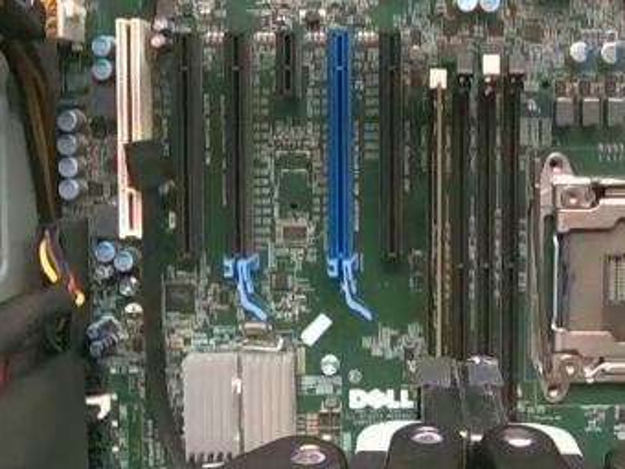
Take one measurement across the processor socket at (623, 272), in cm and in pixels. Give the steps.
Real size ≈ 8.5 cm
Opposite edges: (623, 179), (623, 381)
Size in pixels = 381 − 179 = 202 px
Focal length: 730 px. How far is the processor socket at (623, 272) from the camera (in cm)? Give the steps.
Depth = focal length × real size / size in pixels = 730 × 8.5 / 202 = 30.7 cm
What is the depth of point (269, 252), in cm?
30.4
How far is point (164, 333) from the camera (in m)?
0.304
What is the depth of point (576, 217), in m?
0.298
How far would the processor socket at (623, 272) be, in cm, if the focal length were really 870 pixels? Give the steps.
Depth = focal length × real size / size in pixels = 870 × 8.5 / 202 = 36.6 cm
